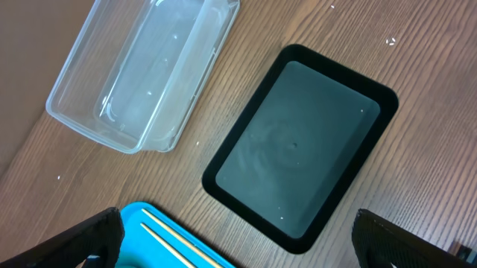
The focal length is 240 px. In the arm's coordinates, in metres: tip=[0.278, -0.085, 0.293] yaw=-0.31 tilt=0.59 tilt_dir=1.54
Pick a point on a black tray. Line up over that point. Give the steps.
Black tray: pixel (284, 167)
Spot straight below the gripper: (271, 180)
Offset right in the picture ≈ 0.020 m
Offset up in the picture ≈ 0.021 m
Picture right, in the arm's axes = (cos(yaw), sin(yaw)) = (cos(-0.31), sin(-0.31)) = (0.952, -0.305)
Picture up, in the arm's axes = (-sin(yaw), cos(yaw)) = (0.305, 0.952)
Move = offset right × picture right + offset up × picture up = 0.020 × (0.952, -0.305) + 0.021 × (0.305, 0.952) = (0.025, 0.014) m
Goal = tip + move = (0.278, -0.085) + (0.025, 0.014) = (0.303, -0.071) m
Distance to move = √(0.025² + 0.014²) = 0.029 m
Lined up to begin with (within 0.02 m)? 0.029 ≥ 0.02, so no
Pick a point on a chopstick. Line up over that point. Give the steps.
Chopstick: pixel (188, 244)
Spot straight below the gripper: (271, 180)
Offset right in the picture ≈ -0.136 m
Offset up in the picture ≈ -0.107 m
Picture right, in the arm's axes = (cos(yaw), sin(yaw)) = (cos(-0.31), sin(-0.31)) = (0.952, -0.305)
Picture up, in the arm's axes = (-sin(yaw), cos(yaw)) = (0.305, 0.952)
Move = offset right × picture right + offset up × picture up = -0.136 × (0.952, -0.305) + (-0.107) × (0.305, 0.952) = (-0.162, -0.060) m
Goal = tip + move = (0.278, -0.085) + (-0.162, -0.060) = (0.116, -0.145) m
Distance to move = √((-0.162)² + (-0.060)²) = 0.173 m
Lined up to begin with (within 0.02 m)? 0.173 ≥ 0.02, so no
